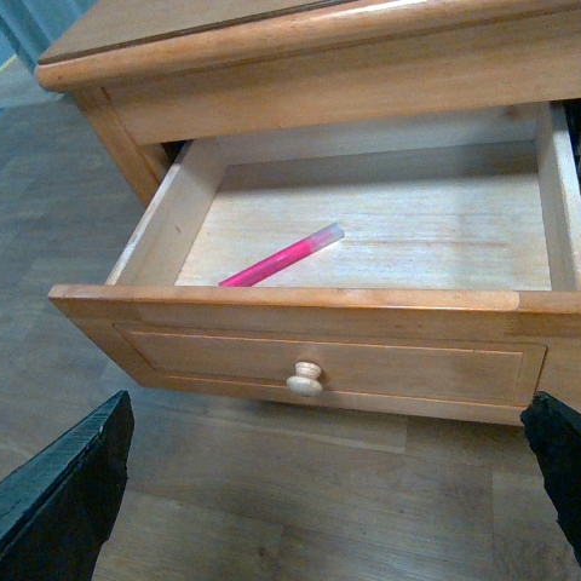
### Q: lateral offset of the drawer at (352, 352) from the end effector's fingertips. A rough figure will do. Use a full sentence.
Laterally, the drawer at (352, 352) lies away from the gripper tips by 0.04 meters right.

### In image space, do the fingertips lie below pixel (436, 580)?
No.

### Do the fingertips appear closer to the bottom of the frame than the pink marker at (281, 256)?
Yes.

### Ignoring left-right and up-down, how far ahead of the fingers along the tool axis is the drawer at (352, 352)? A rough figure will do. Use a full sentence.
Along the tool axis, the drawer at (352, 352) sits beyond the tool tip by 0.18 meters.

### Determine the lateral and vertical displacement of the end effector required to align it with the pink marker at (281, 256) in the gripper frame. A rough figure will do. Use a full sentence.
In the gripper frame, pointing the fingers straight at the pink marker at (281, 256) calls for a shift of 0.01 meters left and 0.12 meters down.

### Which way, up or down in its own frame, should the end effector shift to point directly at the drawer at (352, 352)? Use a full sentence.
For pointing at the drawer at (352, 352), the required vertical shift in the tool frame is down.

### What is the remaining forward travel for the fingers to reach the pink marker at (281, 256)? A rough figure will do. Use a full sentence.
Projected onto the approach axis, the distance from the fingertips to the pink marker at (281, 256) comes to 0.34 meters.

